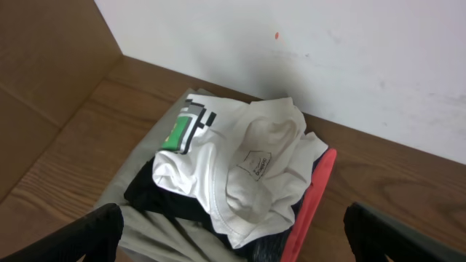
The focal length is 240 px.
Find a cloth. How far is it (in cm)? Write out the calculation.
Pixel: (238, 148)
Edges: (175, 125), (302, 195)
Size in pixels = √((302 - 175)² + (195 - 125)²) = 145 px
Physical size ≈ 21.9 cm
Distance = focal length · physical size / size in pixels = 240 · 21.9 / 145 = 36.2 cm
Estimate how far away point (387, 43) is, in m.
0.313
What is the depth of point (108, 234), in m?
0.085
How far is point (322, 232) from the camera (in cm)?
39.3
